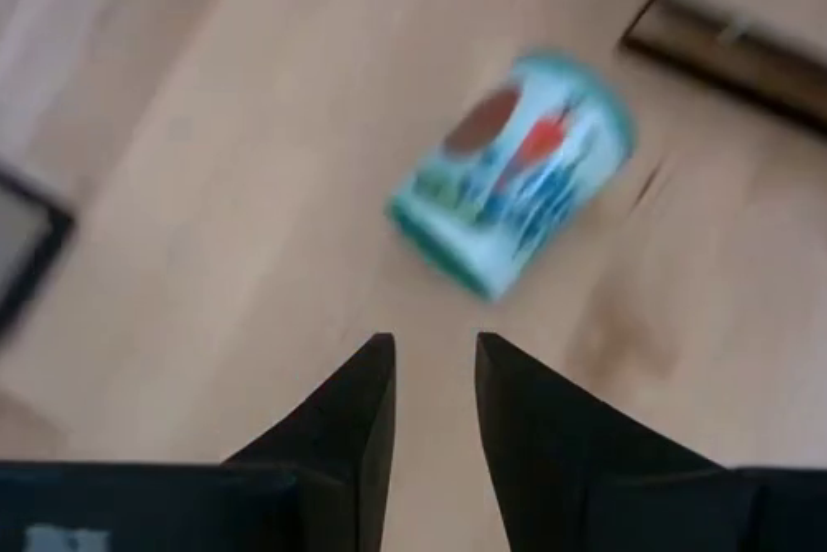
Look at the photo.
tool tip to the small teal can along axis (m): 0.105
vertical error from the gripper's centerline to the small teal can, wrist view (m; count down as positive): -0.026
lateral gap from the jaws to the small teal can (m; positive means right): +0.047
